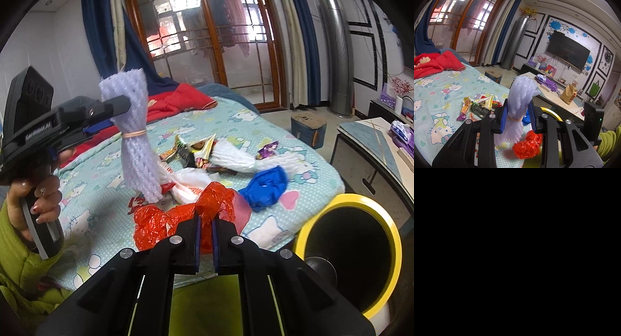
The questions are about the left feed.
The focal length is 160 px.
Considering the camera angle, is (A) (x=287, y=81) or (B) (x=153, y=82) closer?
(B) (x=153, y=82)

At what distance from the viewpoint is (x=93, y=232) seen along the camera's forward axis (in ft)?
0.763

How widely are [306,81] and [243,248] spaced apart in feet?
7.111

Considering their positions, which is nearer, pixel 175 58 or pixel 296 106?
pixel 175 58

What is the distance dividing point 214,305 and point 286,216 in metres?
0.160

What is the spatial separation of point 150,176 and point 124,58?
1422 mm

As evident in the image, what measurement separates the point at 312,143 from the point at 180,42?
172.6 centimetres

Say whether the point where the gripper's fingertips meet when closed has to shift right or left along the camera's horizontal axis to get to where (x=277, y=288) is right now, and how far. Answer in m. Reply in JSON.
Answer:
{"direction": "right", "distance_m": 0.033}

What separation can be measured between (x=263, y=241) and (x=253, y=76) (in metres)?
2.100

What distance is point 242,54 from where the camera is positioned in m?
1.550

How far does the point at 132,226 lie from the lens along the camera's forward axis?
22.9cm

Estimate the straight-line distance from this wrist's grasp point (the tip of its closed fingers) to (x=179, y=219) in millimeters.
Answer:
25

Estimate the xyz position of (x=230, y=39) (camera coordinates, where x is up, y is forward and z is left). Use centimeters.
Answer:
(156.0, 141.6, -30.8)

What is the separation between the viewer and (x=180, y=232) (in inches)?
3.40

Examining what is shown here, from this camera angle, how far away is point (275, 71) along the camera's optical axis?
1668 millimetres

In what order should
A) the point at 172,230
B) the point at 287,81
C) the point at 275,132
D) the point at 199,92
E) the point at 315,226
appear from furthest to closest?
the point at 287,81, the point at 199,92, the point at 275,132, the point at 315,226, the point at 172,230

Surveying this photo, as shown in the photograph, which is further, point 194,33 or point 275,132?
point 194,33

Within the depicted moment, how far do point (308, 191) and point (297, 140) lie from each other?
16.6 cm

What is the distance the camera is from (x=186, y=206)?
14.3 centimetres

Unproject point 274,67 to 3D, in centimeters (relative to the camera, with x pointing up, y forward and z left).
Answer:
(135.8, 163.8, -91.5)

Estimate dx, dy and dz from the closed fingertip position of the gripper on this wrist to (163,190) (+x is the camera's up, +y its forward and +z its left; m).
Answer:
(0.006, 0.098, 0.062)

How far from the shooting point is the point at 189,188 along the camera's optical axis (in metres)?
0.217

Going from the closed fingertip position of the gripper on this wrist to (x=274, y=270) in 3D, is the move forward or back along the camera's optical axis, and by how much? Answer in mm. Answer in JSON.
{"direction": "back", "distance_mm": 67}

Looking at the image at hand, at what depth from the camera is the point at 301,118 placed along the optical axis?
110.0 cm

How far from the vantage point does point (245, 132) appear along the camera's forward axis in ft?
1.304

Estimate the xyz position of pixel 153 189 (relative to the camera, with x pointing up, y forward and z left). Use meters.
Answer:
(-0.022, 0.169, 0.058)

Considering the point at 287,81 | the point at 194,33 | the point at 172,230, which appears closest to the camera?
the point at 172,230
